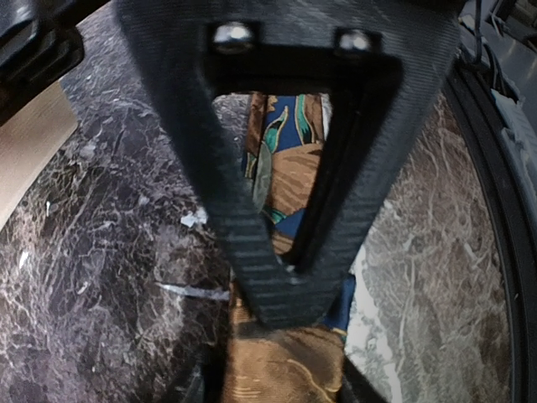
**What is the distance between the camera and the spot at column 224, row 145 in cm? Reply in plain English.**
The spot at column 224, row 145 is at a depth of 4.9 cm.

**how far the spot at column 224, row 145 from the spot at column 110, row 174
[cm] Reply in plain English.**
As the crow flies, the spot at column 224, row 145 to the spot at column 110, row 174 is 11.1 cm.

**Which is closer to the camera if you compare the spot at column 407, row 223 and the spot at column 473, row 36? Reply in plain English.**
In this photo, of the spot at column 407, row 223 and the spot at column 473, row 36, the one closer to the camera is the spot at column 407, row 223.

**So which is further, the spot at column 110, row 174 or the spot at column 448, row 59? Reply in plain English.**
Of the two, the spot at column 110, row 174 and the spot at column 448, row 59, the farther is the spot at column 110, row 174.

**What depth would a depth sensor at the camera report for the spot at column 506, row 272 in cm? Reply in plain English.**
Seen from the camera, the spot at column 506, row 272 lies at a depth of 12.4 cm.

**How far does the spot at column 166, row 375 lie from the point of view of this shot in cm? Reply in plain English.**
Looking through the camera, the spot at column 166, row 375 is about 9.2 cm away.

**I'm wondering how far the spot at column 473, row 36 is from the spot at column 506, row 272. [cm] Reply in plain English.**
Straight-line distance, the spot at column 506, row 272 to the spot at column 473, row 36: 33.7 cm.

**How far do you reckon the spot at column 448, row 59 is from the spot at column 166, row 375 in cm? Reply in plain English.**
Measured point to point, the spot at column 448, row 59 and the spot at column 166, row 375 are 12.8 cm apart.

